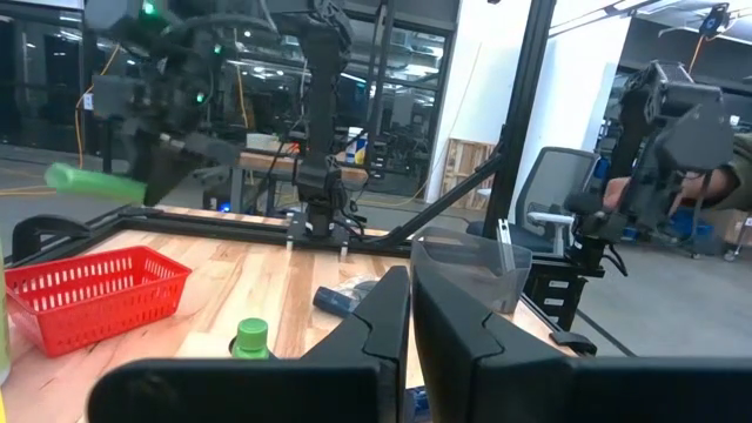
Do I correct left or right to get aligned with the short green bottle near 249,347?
Confirmed: left.
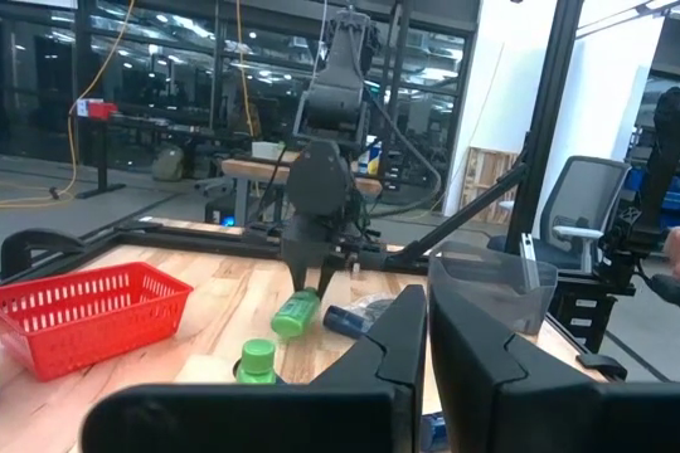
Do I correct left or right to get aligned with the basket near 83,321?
Confirmed: left.
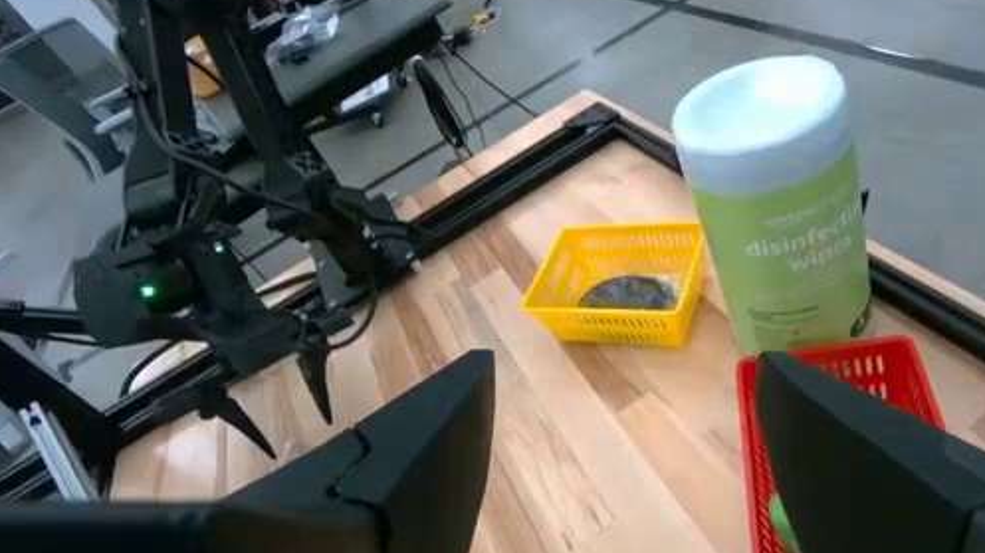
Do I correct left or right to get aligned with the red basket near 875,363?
Confirmed: right.
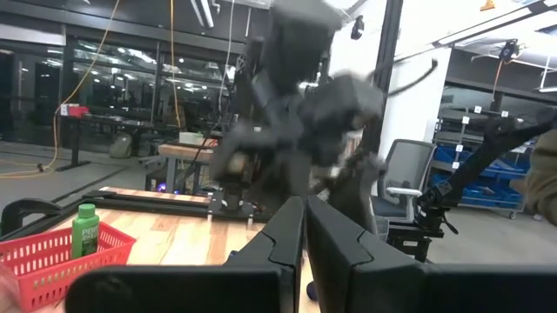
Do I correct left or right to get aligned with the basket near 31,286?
Confirmed: left.
